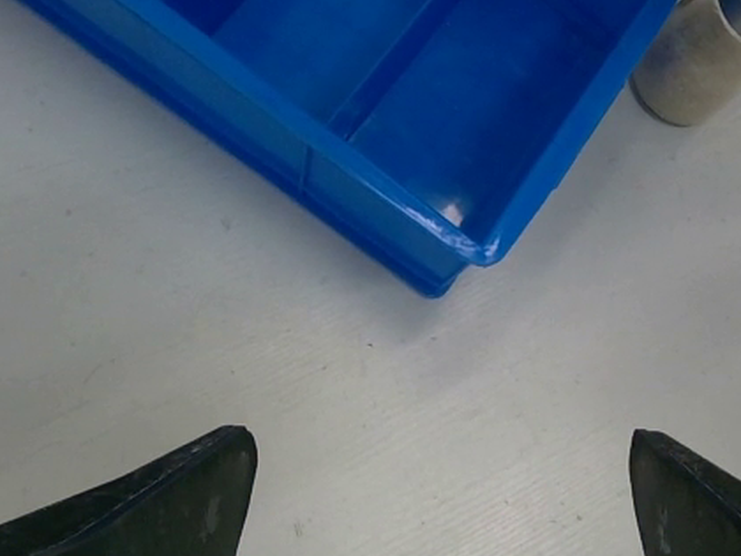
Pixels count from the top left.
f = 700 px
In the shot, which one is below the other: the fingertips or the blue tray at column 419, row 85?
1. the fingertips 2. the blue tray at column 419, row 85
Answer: 1
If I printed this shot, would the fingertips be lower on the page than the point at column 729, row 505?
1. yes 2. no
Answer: 2
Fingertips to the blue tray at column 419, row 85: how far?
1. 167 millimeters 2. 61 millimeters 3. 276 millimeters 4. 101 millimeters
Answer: 3
